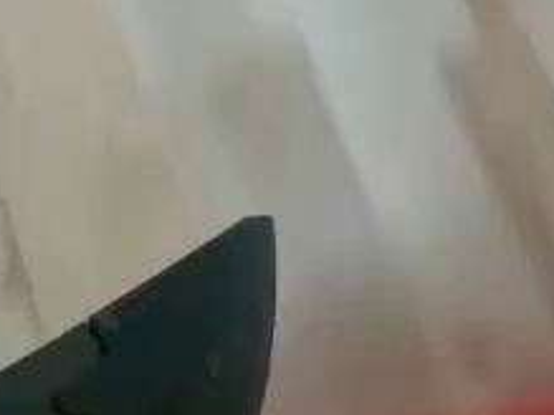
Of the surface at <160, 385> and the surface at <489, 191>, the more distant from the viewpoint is the surface at <489, 191>.
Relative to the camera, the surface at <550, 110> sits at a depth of 20.4 cm.
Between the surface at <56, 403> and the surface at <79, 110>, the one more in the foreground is the surface at <56, 403>.
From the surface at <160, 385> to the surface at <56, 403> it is 0.9 cm.
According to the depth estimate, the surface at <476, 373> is 20.6 cm from the camera.
